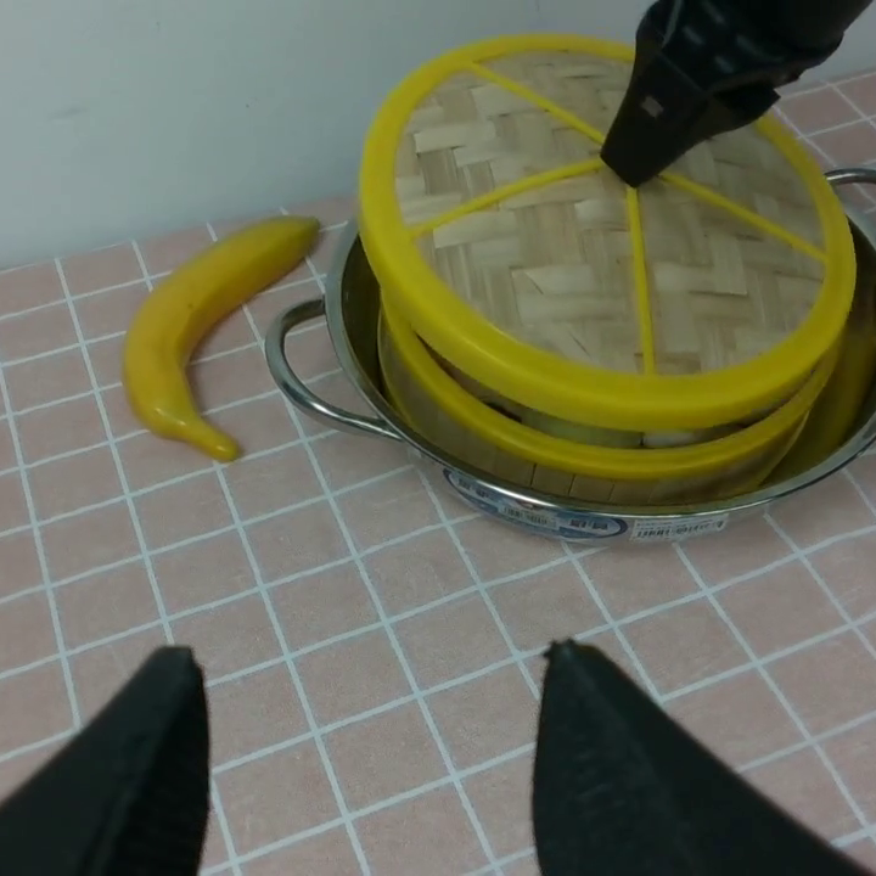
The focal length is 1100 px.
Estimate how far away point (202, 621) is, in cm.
50.2
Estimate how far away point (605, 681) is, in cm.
10.5
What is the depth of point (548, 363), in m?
0.44
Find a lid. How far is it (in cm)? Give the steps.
Position in the image: (638, 305)
Edge pixels: (371, 128), (830, 349)
Span in pixels = sqrt((830 - 371)**2 + (349 - 128)**2) = 509 px
Real span ~ 21.9 cm
Distance from the camera = focal length * real span / span in pixels = 1100 * 21.9 / 509 = 47.3 cm
